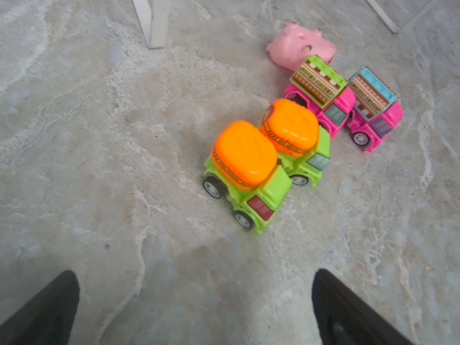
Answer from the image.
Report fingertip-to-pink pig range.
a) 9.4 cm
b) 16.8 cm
b
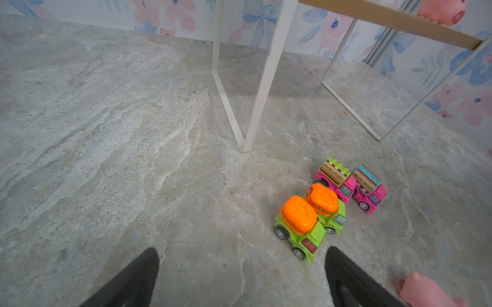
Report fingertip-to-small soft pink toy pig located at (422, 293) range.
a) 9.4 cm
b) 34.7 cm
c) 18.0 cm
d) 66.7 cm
c
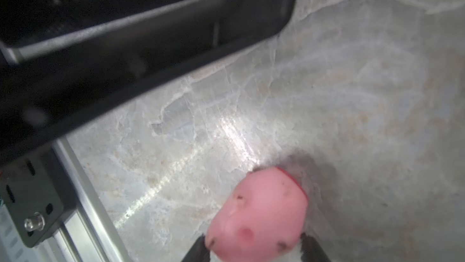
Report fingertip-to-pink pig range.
1.7 cm.
